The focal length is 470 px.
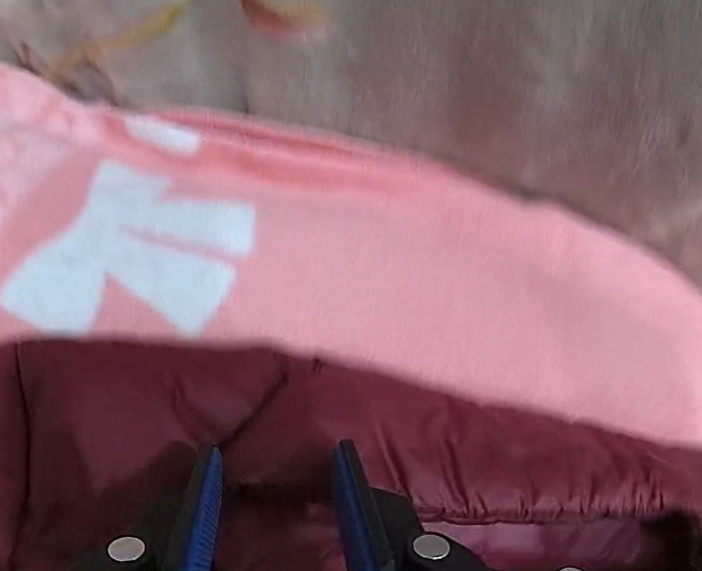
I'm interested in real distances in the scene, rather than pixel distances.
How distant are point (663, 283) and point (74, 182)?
1.124 feet

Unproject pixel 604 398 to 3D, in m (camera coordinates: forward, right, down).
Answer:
(0.191, 0.118, 0.047)

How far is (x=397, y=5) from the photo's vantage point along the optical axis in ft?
0.565

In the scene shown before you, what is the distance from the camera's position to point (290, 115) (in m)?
0.243

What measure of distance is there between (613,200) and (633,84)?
0.086m

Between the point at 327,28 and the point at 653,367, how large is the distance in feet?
0.737

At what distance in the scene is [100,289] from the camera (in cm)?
16.9

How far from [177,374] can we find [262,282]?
6.6cm

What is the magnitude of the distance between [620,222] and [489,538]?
0.212 m

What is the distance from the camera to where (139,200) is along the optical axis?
206 millimetres

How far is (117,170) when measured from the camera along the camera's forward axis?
0.717 feet

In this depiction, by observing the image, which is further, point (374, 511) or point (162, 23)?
point (162, 23)

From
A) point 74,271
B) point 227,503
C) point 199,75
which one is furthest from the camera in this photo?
point 199,75

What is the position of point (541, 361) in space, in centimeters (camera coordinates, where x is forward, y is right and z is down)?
(19.6, 8.5, 3.1)

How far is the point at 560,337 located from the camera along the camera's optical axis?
205 mm

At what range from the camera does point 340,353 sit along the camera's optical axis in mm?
183

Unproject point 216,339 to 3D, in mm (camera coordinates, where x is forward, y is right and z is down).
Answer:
(173, -50, 20)

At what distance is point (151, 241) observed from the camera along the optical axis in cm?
19.0

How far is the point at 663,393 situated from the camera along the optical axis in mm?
200

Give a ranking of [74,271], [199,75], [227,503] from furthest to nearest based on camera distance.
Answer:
1. [199,75]
2. [74,271]
3. [227,503]

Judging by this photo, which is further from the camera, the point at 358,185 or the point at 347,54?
the point at 358,185

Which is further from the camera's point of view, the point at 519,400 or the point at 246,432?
the point at 519,400

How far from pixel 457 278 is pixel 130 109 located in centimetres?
20.6
